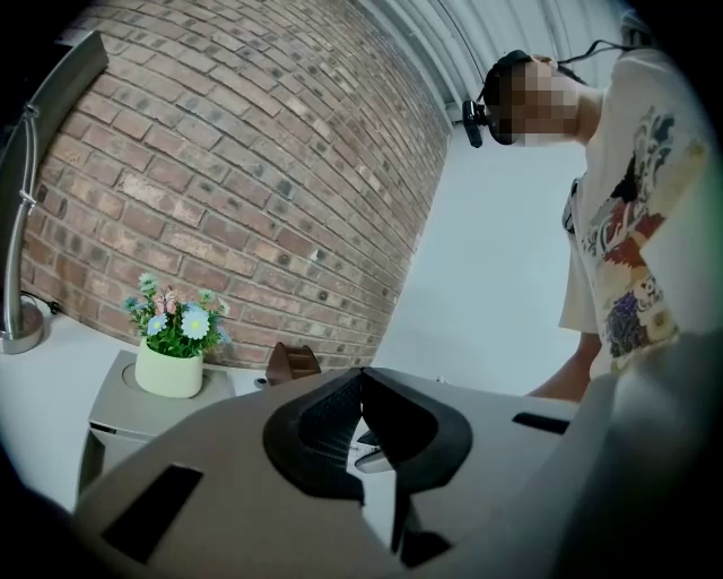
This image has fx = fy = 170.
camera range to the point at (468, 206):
31.3 inches
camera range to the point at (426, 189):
34.0 inches
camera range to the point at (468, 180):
32.8 inches
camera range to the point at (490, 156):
30.3 inches
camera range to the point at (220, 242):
13.1 inches
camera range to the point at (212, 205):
11.8 inches
